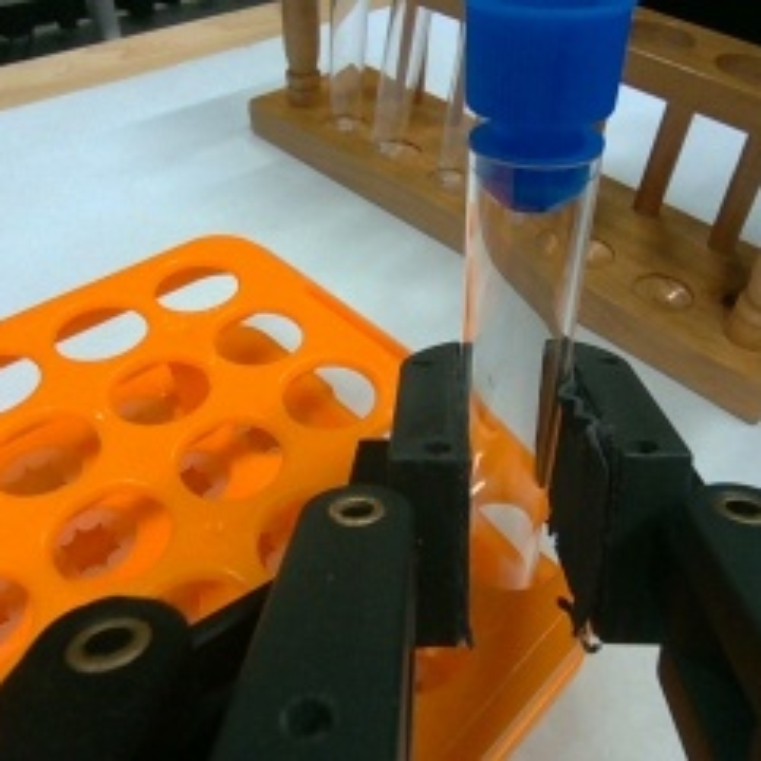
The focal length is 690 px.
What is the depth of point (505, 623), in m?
0.092
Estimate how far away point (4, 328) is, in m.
0.138
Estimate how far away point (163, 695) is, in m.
0.054
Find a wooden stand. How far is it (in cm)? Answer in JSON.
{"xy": [718, 305], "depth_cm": 21.8}
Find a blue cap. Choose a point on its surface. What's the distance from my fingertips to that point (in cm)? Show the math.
Where the fingertips would meet: at (502, 427), depth ≈ 11.4 cm
Blue cap: at (543, 42), depth ≈ 5.7 cm
Forward = object depth - fingertip depth = 5.7 - 11.4 = -5.7 cm
Right of the fingertips ≈ -0.1 cm
Down from the fingertips ≈ -3.6 cm
Distance = √(forward² + right² + down²) = √((-5.7)² + (-0.1)² + (-3.6)²) = 6.7 cm
